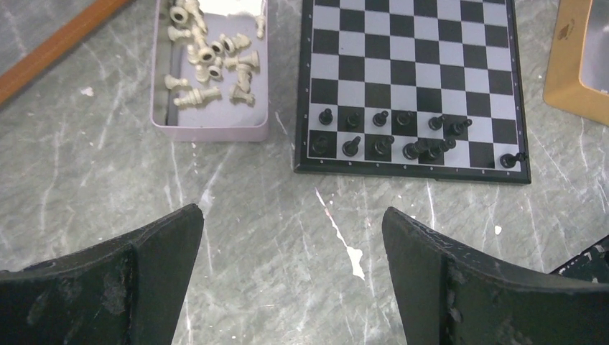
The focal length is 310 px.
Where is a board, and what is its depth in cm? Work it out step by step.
Location: (415, 57)
Opposite edges: (299, 92), (521, 92)
Size in the image = 521 − 299 = 222 px
Actual size ≈ 27.9 cm
Distance = focal length × actual size / size in the image = 310 × 27.9 / 222 = 39.0 cm
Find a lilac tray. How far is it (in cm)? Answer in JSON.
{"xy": [235, 116], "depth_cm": 36.1}
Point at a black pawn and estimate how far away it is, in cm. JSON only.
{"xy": [352, 145], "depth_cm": 33.0}
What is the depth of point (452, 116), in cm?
36.8
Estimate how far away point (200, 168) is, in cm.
34.6
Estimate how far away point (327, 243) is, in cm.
34.4
